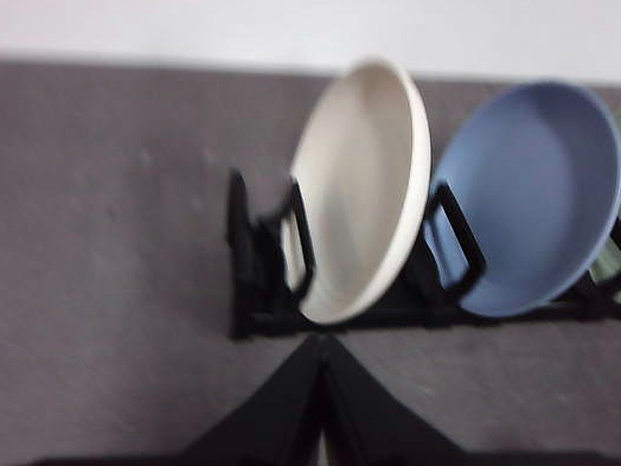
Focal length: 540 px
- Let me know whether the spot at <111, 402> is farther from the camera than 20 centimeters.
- yep
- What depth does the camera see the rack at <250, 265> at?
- 42.4 centimeters
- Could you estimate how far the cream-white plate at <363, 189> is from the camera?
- 42.6 centimeters
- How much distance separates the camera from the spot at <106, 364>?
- 39.5 centimeters
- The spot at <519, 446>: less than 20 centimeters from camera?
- nope
